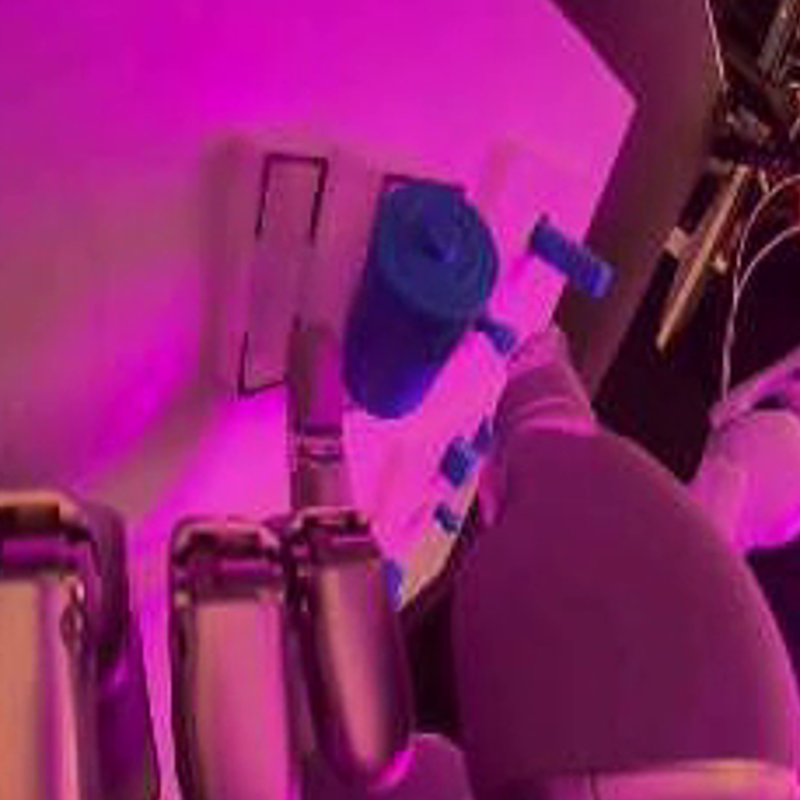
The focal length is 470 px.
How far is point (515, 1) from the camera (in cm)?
13.1
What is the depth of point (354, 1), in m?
0.093
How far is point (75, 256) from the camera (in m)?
0.079
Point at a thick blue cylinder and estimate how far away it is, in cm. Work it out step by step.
Pixel: (431, 263)
Opposite edges: (361, 285), (475, 317)
Apparent size = √((475 − 361)² + (317 − 285)²) = 118 px
Actual size ≈ 3.3 cm
Distance = focal length × actual size / apparent size = 470 × 3.3 / 118 = 13.1 cm
